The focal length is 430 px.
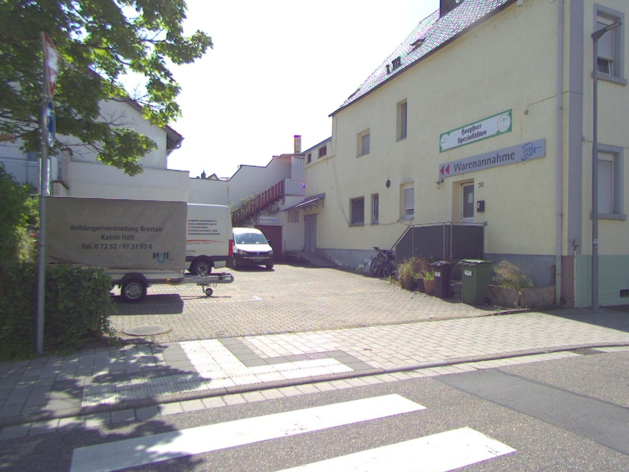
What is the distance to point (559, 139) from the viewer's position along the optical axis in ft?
34.0

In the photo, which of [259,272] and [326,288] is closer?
[326,288]

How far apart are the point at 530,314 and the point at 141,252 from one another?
878 cm

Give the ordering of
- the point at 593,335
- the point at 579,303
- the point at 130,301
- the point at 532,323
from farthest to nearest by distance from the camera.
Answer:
the point at 579,303, the point at 130,301, the point at 532,323, the point at 593,335

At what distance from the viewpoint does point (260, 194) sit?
24917mm

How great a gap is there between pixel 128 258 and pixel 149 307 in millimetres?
1347

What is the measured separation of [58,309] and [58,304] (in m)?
0.14

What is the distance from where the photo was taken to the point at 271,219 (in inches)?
992

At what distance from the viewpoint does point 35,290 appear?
18.5ft

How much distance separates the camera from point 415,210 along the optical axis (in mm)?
15550

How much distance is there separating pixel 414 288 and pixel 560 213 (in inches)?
167

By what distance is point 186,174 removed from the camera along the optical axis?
72.0 feet

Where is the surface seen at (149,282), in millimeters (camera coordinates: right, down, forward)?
(-4044, 1088, 10433)

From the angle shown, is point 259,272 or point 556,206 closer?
point 556,206

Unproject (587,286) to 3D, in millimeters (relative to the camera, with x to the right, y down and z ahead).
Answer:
(6671, 1189, 10490)

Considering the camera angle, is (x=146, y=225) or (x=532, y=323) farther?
(x=146, y=225)

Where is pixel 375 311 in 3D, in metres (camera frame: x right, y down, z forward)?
(1.33, 1.58, 9.32)

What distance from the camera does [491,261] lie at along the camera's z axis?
12.3 meters

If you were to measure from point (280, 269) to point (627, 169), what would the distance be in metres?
12.2

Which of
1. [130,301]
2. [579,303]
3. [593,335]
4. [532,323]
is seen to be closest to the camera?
[593,335]

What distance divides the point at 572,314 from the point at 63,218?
11.2 metres

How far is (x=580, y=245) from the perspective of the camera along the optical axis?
10.6 metres

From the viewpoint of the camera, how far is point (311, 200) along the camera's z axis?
24275 millimetres
